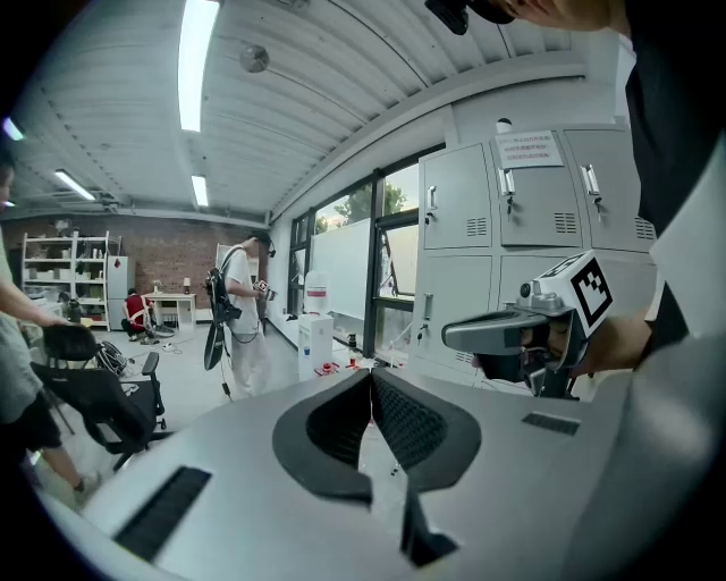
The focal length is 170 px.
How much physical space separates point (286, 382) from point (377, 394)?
2254mm

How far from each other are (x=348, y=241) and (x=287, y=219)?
2.314 m

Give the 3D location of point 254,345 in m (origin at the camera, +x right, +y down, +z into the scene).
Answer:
(-0.947, 0.498, 1.283)

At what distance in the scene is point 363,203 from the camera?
2.090m

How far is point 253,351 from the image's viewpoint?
128.2 cm

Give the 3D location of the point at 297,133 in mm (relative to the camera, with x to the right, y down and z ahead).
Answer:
(-766, -1763, 1484)

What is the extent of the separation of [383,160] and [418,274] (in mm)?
1698

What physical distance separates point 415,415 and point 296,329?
3.134 m

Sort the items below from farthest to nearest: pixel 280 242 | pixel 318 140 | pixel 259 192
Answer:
pixel 280 242 → pixel 259 192 → pixel 318 140

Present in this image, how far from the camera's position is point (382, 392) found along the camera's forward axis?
9.1 centimetres

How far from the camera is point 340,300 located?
7.796 ft

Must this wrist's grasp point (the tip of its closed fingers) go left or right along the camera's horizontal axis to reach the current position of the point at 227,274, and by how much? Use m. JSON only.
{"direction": "left", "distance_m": 1.032}

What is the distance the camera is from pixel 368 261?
1.871m

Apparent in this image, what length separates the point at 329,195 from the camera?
258.4cm

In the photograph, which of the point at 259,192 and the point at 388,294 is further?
the point at 259,192

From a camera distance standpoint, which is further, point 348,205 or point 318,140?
point 348,205

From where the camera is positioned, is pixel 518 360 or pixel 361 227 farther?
pixel 361 227

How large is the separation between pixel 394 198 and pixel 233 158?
2.328 metres

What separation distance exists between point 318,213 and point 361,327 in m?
2.210

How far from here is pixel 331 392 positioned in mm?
76

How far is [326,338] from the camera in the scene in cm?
176.1

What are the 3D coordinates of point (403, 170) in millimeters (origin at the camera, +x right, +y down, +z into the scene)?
(430, -1317, 1686)

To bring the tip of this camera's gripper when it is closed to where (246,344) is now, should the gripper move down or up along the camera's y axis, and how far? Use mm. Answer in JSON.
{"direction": "down", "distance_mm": 426}

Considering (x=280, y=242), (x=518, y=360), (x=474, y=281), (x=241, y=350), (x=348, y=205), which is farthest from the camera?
(x=280, y=242)

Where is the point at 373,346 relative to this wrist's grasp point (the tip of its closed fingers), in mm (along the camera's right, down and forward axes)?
(93, 632, 1811)

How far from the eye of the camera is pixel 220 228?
322.4cm

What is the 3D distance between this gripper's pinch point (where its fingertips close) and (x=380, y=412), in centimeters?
3.0
